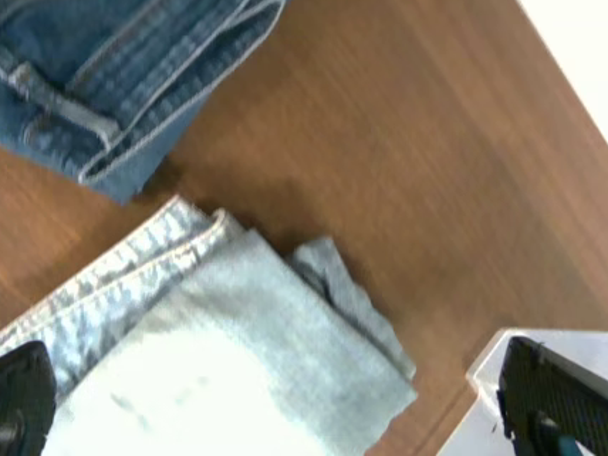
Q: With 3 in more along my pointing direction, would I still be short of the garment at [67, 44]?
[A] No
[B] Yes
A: B
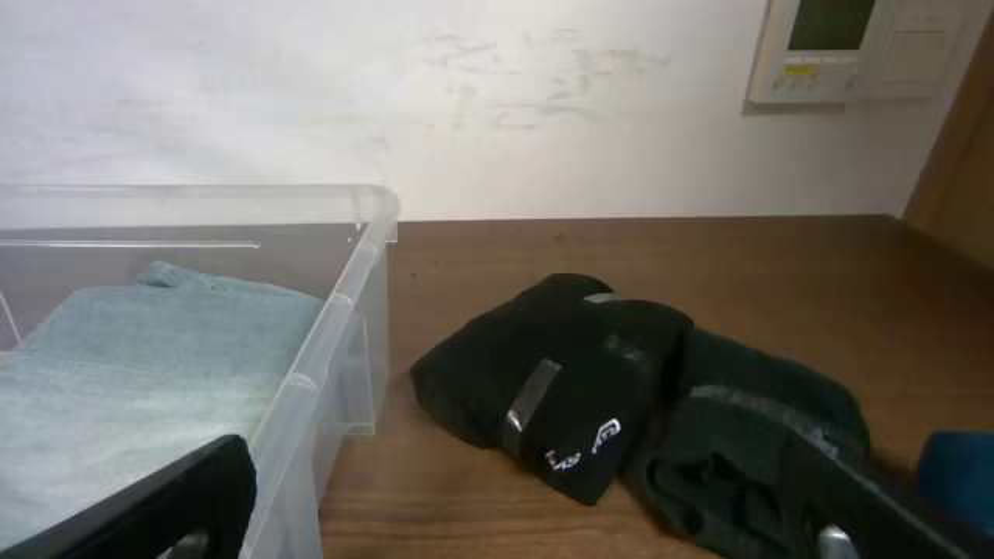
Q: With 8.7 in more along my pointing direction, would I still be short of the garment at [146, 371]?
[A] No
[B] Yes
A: A
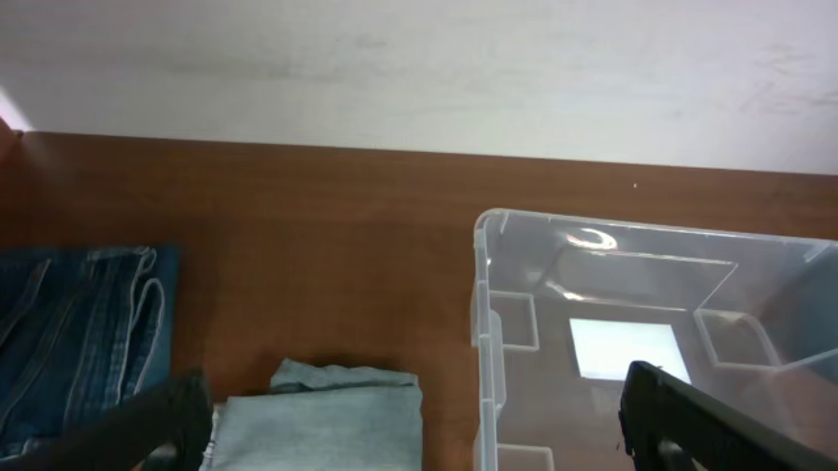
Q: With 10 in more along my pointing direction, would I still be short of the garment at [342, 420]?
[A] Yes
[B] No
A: B
